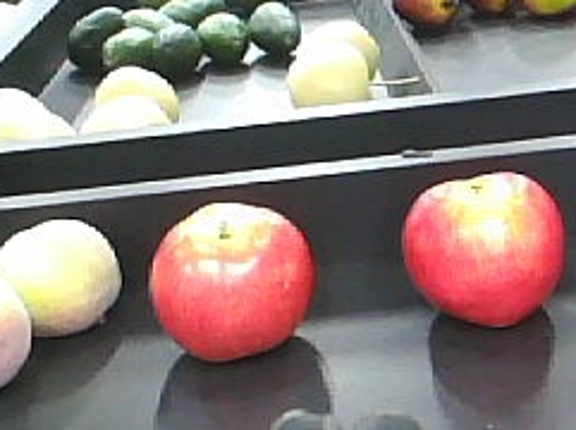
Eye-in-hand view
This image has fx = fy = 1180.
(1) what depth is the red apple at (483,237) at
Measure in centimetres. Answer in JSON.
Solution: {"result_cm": 69.0}
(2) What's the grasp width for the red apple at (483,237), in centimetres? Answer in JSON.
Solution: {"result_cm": 9.6}
